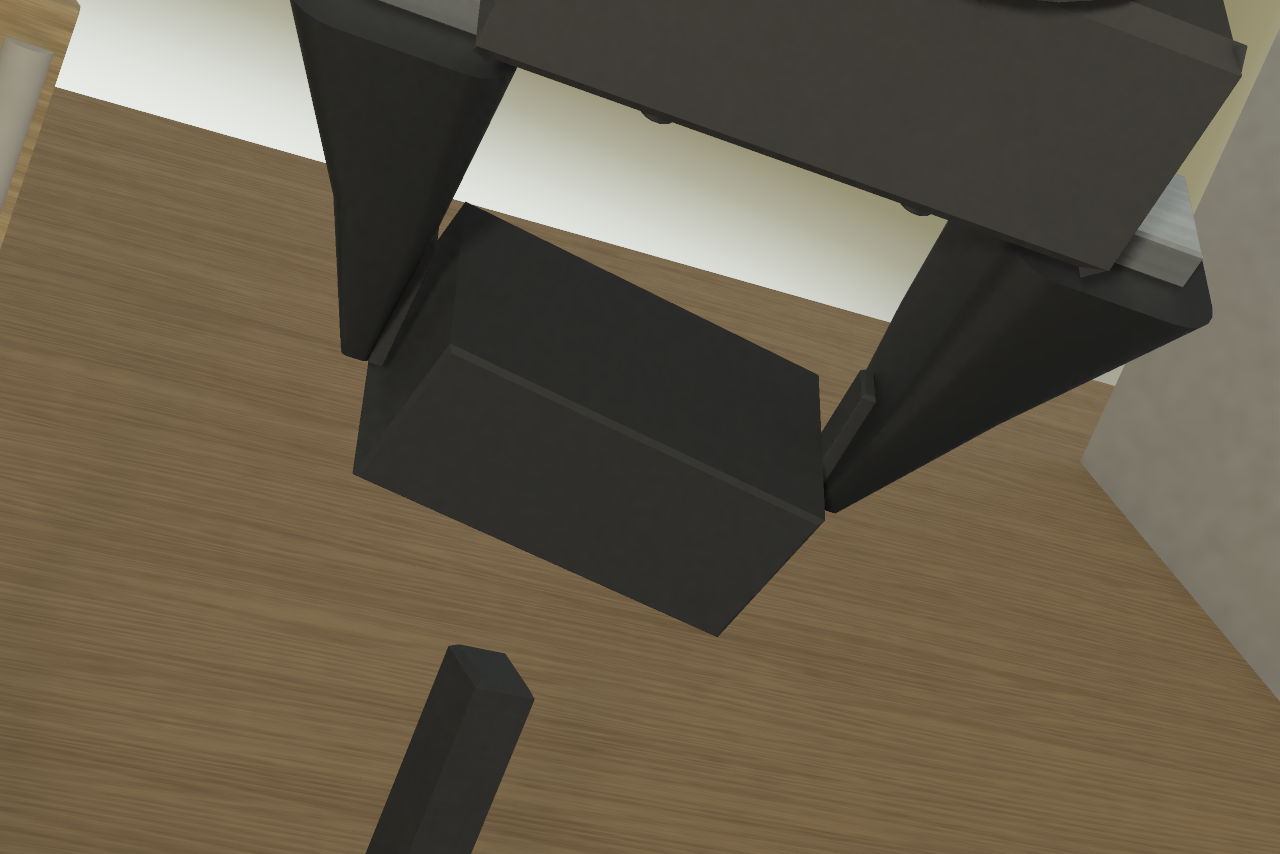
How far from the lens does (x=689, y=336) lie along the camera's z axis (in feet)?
1.270

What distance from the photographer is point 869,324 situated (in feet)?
18.644

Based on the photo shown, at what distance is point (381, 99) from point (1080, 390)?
5.623 metres

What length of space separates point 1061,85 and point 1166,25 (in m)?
0.013

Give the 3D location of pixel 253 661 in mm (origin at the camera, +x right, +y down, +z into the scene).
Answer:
(-411, 249, 2960)

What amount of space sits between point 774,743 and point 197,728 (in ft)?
2.695

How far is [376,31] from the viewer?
0.326m

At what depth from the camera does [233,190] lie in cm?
474.1

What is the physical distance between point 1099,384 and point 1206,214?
976 millimetres

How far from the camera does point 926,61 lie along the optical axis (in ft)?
1.040

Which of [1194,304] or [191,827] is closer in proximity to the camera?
[1194,304]

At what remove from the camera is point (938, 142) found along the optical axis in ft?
1.064

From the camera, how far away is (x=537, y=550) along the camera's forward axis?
38.0 cm

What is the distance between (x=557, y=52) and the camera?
317 mm

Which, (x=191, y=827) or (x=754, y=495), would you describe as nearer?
(x=754, y=495)

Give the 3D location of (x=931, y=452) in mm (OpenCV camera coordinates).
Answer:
(39, 3, 376)

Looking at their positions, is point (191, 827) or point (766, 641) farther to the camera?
point (766, 641)
